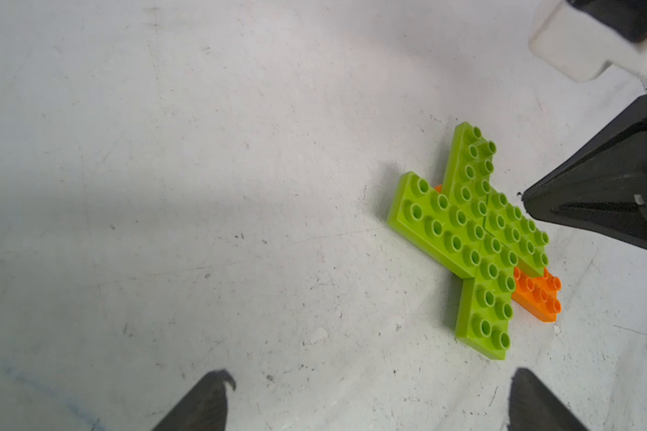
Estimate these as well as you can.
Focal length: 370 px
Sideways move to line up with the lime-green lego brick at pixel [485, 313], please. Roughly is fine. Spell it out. Eight centimetres right.
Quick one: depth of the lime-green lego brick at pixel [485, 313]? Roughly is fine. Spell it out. Twenty-one centimetres.
